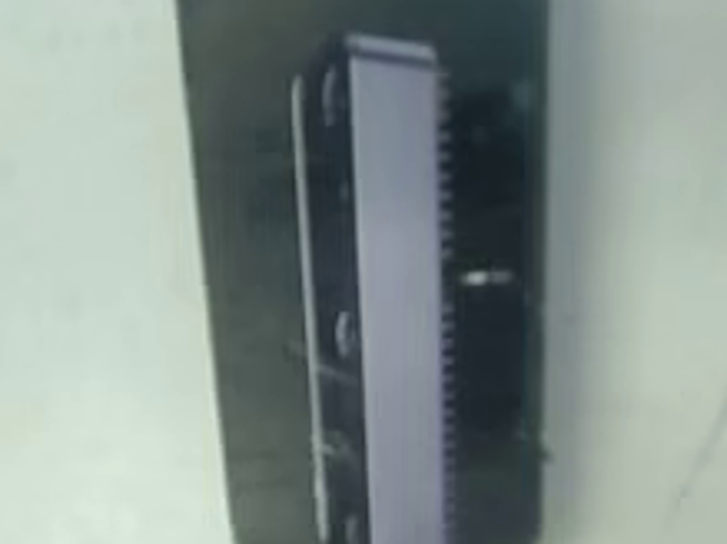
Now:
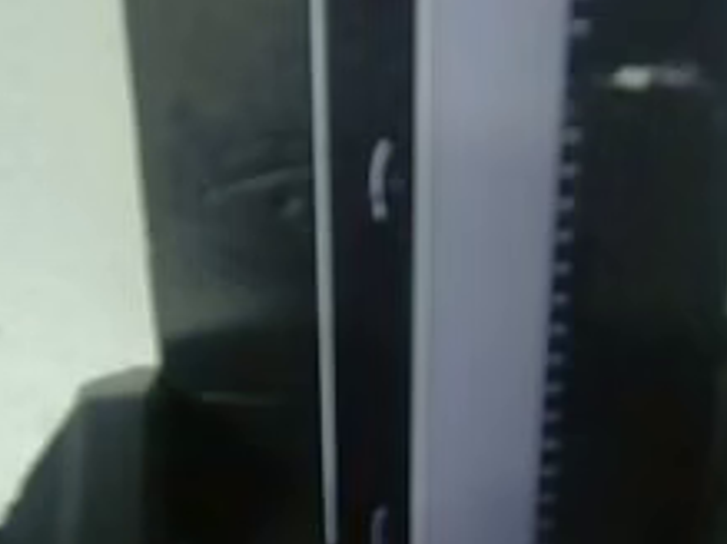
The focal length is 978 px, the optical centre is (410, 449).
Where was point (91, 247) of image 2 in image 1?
[149, 388]
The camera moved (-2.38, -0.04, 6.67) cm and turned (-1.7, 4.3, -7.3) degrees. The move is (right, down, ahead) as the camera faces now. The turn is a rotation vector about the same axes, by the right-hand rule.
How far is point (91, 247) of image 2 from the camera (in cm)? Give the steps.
Match in image 1: (149, 388)
Lens distortion: small
Without the rotation = (149, 388) rotated by (1.7, -4.3, 7.3) degrees = (80, 319)
Shift in y = 319 - 247 = 72 px
Pixels from centre = 319 - 449 = -130 px
Depth = (focal length * move down - pixels from centre * move ahead) / shift = (978 * (-0.04) - (-130) * 6.67) / 72 = (-39.12 - (-867.1)) / 72 = 827.98 / 72 = 11.5 cm
